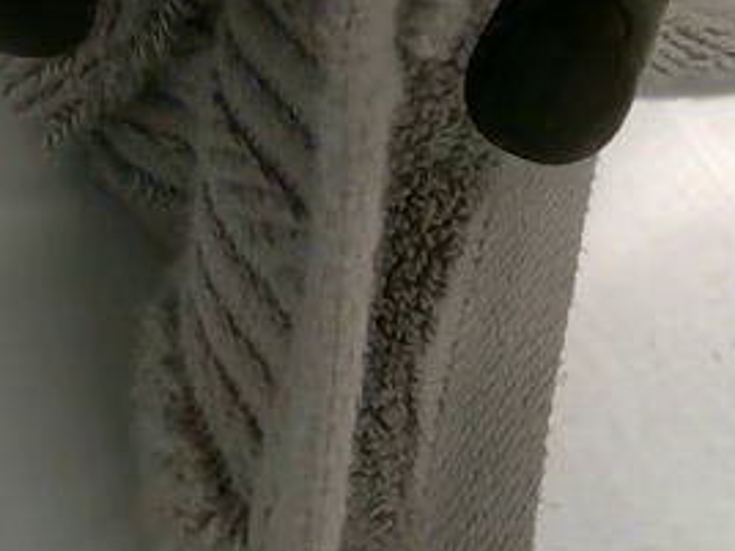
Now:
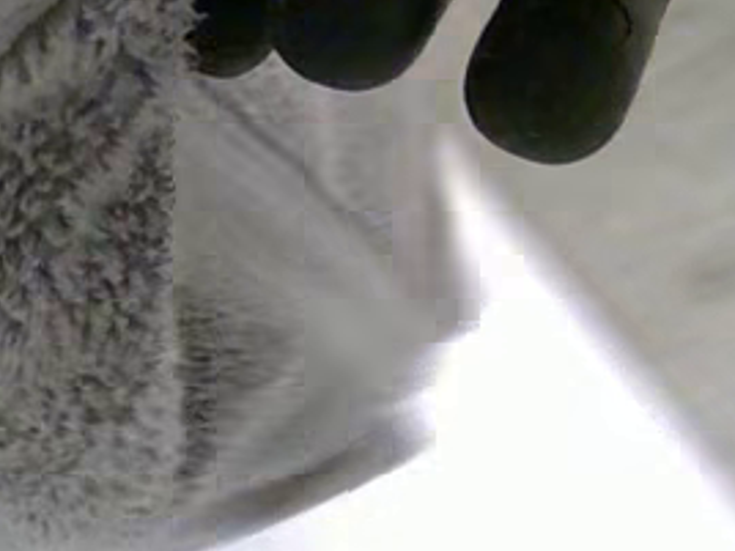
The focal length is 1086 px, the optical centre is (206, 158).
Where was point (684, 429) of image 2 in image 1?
out of view
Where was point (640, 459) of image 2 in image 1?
out of view
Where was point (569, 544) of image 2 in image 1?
out of view
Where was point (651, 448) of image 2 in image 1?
out of view
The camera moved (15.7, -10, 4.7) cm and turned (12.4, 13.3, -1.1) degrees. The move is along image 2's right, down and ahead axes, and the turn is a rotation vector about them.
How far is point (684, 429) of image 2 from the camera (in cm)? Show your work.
Match in image 1: out of view, so can't triangulate
Depth by eye ≈ 56.9 cm
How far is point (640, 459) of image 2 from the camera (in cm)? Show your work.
Match in image 1: out of view, so can't triangulate
Depth by eye ≈ 54.5 cm
